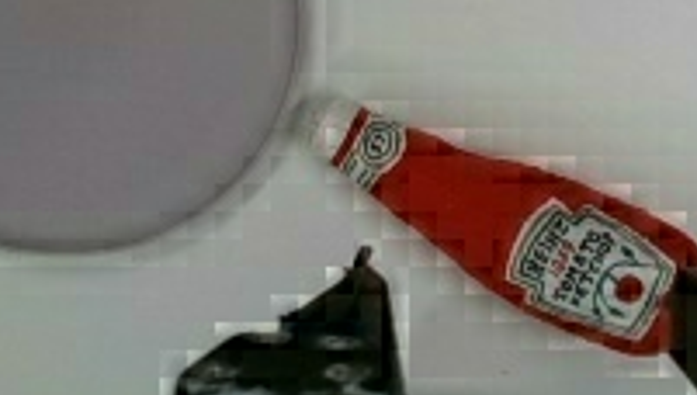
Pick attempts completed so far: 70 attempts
Question: Can you measure pixel (494, 8) to the Ketchup located at (521, 233)?
Answer: Roughly 12.2 cm.

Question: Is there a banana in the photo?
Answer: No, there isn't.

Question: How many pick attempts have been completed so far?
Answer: 70 pick attempts have been completed so far.

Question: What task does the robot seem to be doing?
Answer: It seems to be reaching for or handling an item on the white surface.

Question: Find the depth of pixel (390, 5).
Answer: The camera is 55.7 cm from pixel (390, 5).

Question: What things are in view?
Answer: A ketchup bottle, a round grey object, and dark gripper parts

